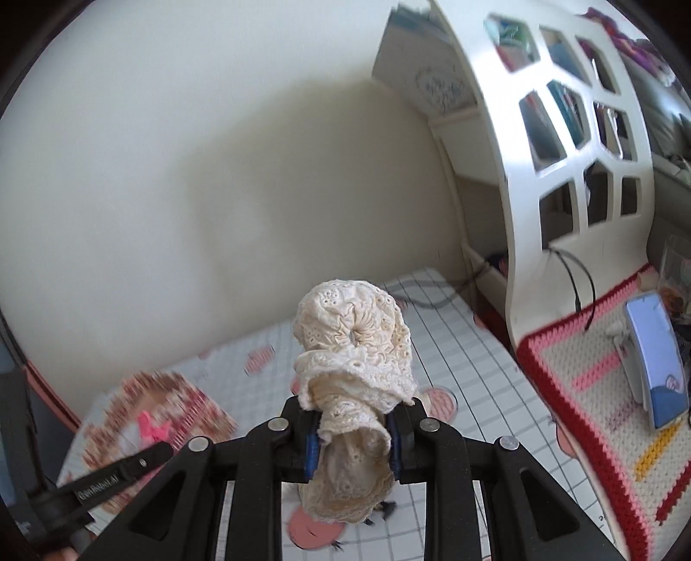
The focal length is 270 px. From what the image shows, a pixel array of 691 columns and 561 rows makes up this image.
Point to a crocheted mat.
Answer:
(605, 389)

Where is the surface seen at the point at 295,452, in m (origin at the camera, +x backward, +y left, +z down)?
(-0.072, 0.017, 0.045)

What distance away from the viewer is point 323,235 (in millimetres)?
526

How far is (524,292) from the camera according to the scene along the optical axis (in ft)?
0.909

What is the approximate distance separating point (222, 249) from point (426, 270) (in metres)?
0.436

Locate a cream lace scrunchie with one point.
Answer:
[356, 345]

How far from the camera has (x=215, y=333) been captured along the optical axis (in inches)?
24.51

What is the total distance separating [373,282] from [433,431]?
0.519 m

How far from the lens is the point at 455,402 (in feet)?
0.903

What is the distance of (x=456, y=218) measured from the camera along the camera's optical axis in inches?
20.48

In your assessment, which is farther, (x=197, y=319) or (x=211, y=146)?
(x=197, y=319)

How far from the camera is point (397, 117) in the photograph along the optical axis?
410mm

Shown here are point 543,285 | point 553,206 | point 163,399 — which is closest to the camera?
point 543,285

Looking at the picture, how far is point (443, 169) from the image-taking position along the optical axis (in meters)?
0.466

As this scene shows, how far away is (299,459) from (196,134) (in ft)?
1.912

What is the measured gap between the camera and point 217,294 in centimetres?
56.9

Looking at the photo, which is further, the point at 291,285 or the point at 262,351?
the point at 291,285

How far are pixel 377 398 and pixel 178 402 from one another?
317 millimetres

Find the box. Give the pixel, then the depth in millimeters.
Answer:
(160, 414), 249 millimeters

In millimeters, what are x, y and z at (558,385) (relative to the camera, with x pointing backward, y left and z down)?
(-232, -247, 95)
